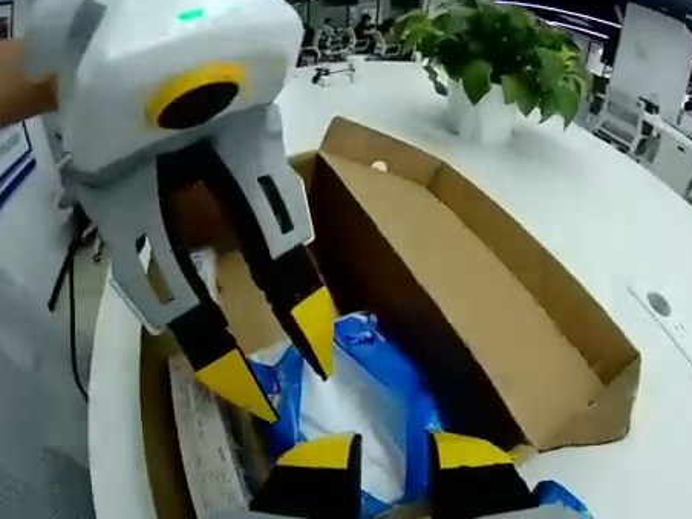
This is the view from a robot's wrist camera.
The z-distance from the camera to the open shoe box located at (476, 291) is 19.9 cm.
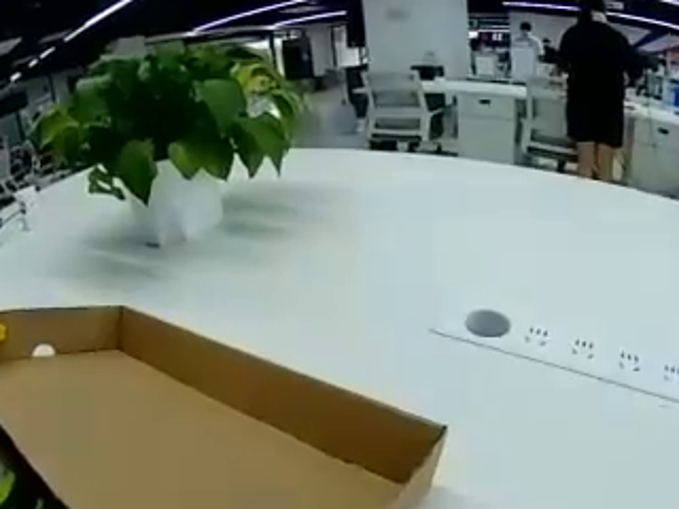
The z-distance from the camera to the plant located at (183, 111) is 51.8 cm.
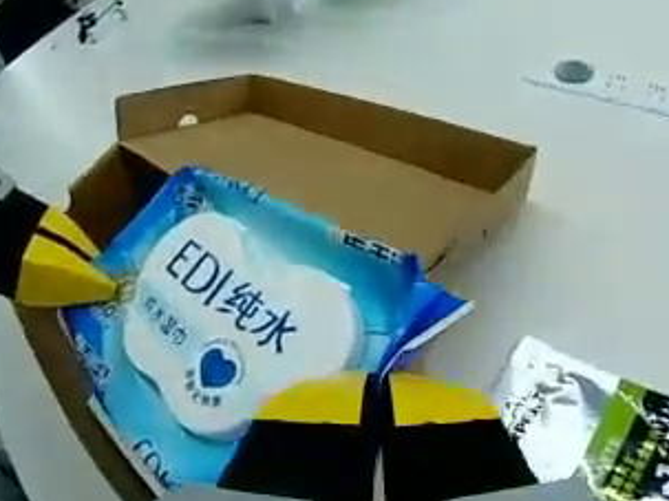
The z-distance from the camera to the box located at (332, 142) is 38.7 cm.
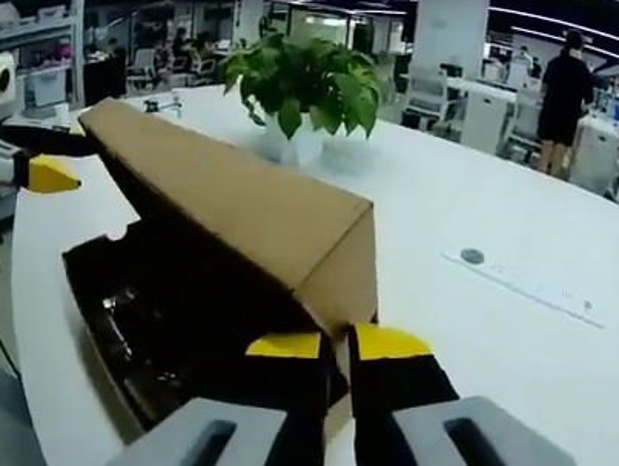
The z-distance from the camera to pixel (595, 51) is 334.3 cm.
